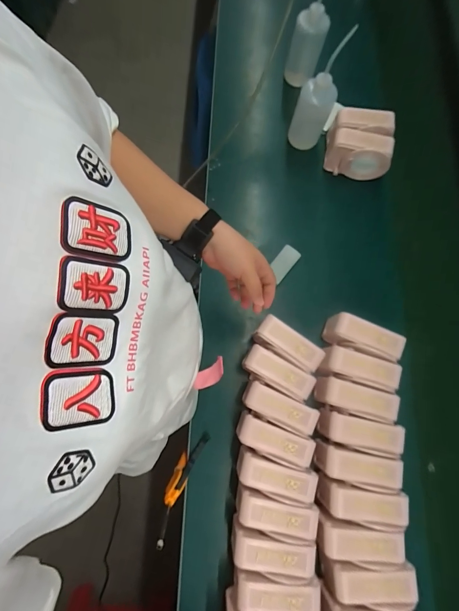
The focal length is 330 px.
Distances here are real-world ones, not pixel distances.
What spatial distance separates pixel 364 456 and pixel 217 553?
1.045 feet

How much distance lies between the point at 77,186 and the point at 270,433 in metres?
0.482

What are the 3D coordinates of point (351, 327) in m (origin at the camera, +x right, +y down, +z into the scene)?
(0.221, 0.040, 0.615)

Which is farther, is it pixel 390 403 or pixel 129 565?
pixel 129 565

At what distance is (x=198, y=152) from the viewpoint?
6.157ft

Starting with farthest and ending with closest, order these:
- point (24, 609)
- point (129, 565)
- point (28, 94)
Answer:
point (129, 565), point (24, 609), point (28, 94)

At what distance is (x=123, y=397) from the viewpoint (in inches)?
10.39

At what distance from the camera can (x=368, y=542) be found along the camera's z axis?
531 millimetres

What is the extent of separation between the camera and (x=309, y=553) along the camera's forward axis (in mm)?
523

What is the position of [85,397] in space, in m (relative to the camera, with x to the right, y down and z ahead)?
(-0.107, 0.068, 0.236)

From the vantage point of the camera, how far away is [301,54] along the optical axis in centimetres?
79.3

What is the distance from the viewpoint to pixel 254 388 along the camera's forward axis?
22.82 inches

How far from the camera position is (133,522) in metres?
0.843

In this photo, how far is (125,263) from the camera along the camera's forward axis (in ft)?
0.839

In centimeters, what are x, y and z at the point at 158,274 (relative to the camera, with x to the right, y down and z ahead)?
(-6.7, -2.8, 29.6)

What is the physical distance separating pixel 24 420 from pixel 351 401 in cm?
51.7

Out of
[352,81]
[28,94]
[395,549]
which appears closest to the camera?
[28,94]

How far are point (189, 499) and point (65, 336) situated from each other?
1.737ft

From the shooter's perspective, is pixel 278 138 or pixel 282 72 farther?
pixel 278 138

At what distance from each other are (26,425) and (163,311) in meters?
0.153

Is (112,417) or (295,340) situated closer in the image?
(112,417)

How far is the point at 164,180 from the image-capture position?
0.428 m

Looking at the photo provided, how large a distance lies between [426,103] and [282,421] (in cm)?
144.2
